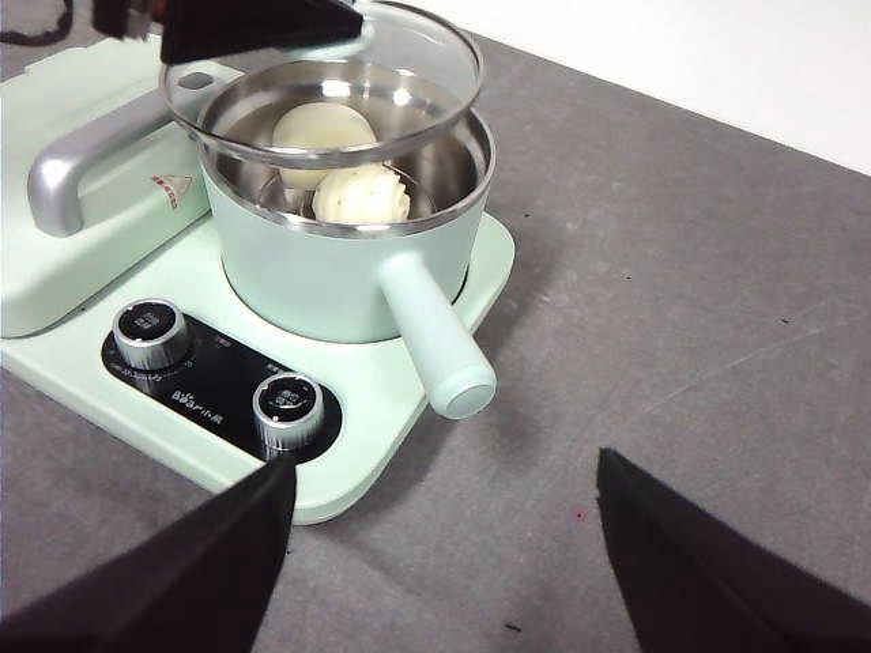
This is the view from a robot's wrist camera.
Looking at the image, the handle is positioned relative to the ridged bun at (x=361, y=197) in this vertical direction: down.
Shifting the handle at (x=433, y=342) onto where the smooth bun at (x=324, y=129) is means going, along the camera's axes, 65 mm left, 120 mm up and 84 mm forward.
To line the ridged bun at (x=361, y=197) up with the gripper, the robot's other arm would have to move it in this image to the right.
